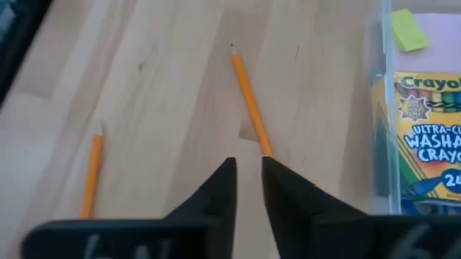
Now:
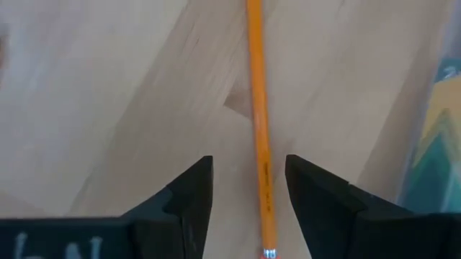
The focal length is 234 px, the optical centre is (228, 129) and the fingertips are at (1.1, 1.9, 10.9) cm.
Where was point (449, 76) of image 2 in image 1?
[380, 79]
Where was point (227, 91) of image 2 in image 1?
[239, 128]
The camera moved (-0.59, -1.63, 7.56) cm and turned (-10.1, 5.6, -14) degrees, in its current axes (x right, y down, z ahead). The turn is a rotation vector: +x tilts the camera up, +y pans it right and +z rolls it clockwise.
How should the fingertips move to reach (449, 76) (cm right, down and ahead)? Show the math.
In image 1: (380, 79)
Lens distortion: small
Without the rotation = (380, 79) rotated by (10.1, -5.6, 14) degrees = (367, 74)
Parallax in x = 367 - 449 = -82 px
Pixels from centre = 367 - 228 = 139 px
Depth = (focal length * move right - pixels from centre * move ahead) / parallax = (234 * (-0.59) - 139 * 7.56) / (-82) = (-138.06 - 1050.84) / (-82) = -1188.9 / (-82) = 14.5 cm
Right of the camera ~ 13.9 cm
Down from the camera ~ -3.3 cm
Offset = (right, down, depth) - fingertips = (13.9, -3.3, 14.5) - (1.1, 1.9, 10.9) = (12.8, -5.2, 3.6) cm
Between the fingers? no
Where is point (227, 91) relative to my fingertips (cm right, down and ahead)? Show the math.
In image 1: (239, 128)
Lens distortion: small
Without the rotation = (239, 128) rotated by (10.1, -5.6, 14) degrees = (221, 87)
Parallax in x = 221 - 227 = -6 px, too small to triangulate
Depth ~ 13.8 cm
Right of the camera = (x - centre x) * depth / focal length = (227 - 228) * 13.8 / 234 = -0.1 cm
Down from the camera = (y - centre y) * depth / focal length = (91 - 129) * 13.8 / 234 = -2.2 cm
Offset = (right, down, depth) - fingertips = (-0.1, -2.2, 13.8) - (1.1, 1.9, 10.9) = (-1.2, -4.1, 2.9) cm
Between the fingers? no
